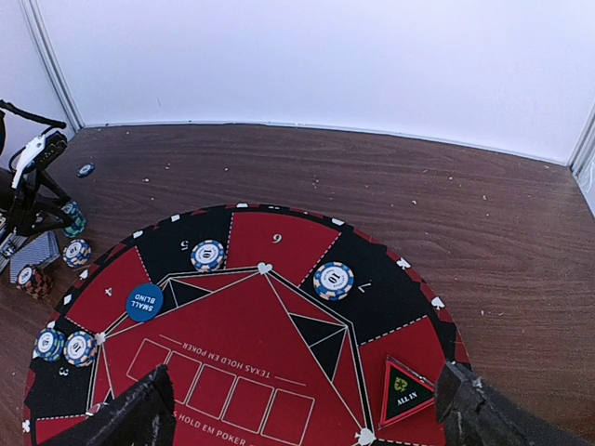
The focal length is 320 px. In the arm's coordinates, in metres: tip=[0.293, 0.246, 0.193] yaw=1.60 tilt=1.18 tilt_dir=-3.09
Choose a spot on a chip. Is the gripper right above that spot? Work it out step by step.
Chip: at (333, 278)
Spot straight below the gripper: (322, 435)
Offset right in the image ≈ 0.016 m
Offset up in the image ≈ 0.154 m
Image right, in the arm's axes = (cos(yaw), sin(yaw)) = (cos(1.60), sin(1.60)) = (-0.029, 1.000)
Image up, in the arm's axes = (-sin(yaw), cos(yaw)) = (-1.000, -0.029)
Move = offset right * image right + offset up * image up = 0.016 * (-0.029, 1.000) + 0.154 * (-1.000, -0.029) = (-0.154, 0.012) m
Goal = tip + move = (0.293, 0.246) + (-0.154, 0.012) = (0.139, 0.258) m
Distance to move = sqrt((-0.154)^2 + 0.012^2) = 0.154 m
Lined up (within 0.02 m)? 0.154 >= 0.02, so no
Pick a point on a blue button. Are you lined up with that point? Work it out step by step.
Blue button: at (145, 301)
Spot straight below the gripper: (322, 435)
Offset right in the image ≈ -0.190 m
Offset up in the image ≈ 0.130 m
Image right, in the arm's axes = (cos(yaw), sin(yaw)) = (cos(1.60), sin(1.60)) = (-0.029, 1.000)
Image up, in the arm's axes = (-sin(yaw), cos(yaw)) = (-1.000, -0.029)
Move = offset right * image right + offset up * image up = -0.190 * (-0.029, 1.000) + 0.130 * (-1.000, -0.029) = (-0.124, -0.194) m
Goal = tip + move = (0.293, 0.246) + (-0.124, -0.194) = (0.169, 0.052) m
Distance to move = sqrt((-0.124)^2 + (-0.194)^2) = 0.230 m
Lined up (within 0.02 m)? 0.230 >= 0.02, so no
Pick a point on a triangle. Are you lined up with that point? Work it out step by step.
Triangle: at (327, 350)
Spot straight below the gripper: (322, 435)
Offset right in the image ≈ 0.007 m
Offset up in the image ≈ 0.080 m
Image right, in the arm's axes = (cos(yaw), sin(yaw)) = (cos(1.60), sin(1.60)) = (-0.029, 1.000)
Image up, in the arm's axes = (-sin(yaw), cos(yaw)) = (-1.000, -0.029)
Move = offset right * image right + offset up * image up = 0.007 * (-0.029, 1.000) + 0.080 * (-1.000, -0.029) = (-0.080, 0.005) m
Goal = tip + move = (0.293, 0.246) + (-0.080, 0.005) = (0.213, 0.251) m
Distance to move = sqrt((-0.080)^2 + 0.005^2) = 0.080 m
Lined up (within 0.02 m)? 0.080 >= 0.02, so no
